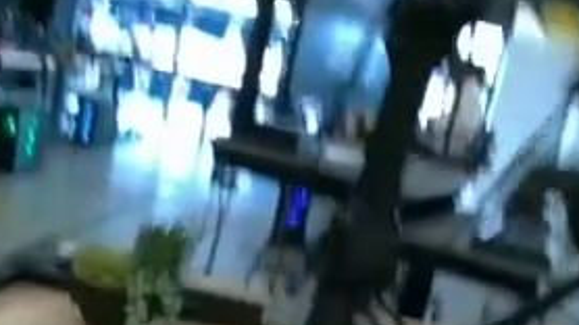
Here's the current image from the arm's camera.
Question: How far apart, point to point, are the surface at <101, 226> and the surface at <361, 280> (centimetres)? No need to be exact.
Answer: Approx. 353 centimetres

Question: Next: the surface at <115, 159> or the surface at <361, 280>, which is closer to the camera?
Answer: The surface at <361, 280>

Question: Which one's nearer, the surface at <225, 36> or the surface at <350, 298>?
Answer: The surface at <350, 298>

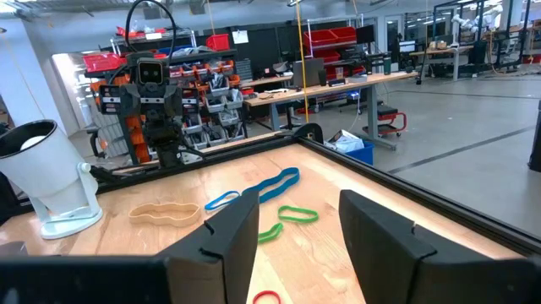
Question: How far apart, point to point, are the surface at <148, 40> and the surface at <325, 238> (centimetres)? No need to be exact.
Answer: Approx. 439 centimetres

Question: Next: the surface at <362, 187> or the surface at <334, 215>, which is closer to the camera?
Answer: The surface at <334, 215>

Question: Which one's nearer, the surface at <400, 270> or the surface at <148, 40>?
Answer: The surface at <400, 270>

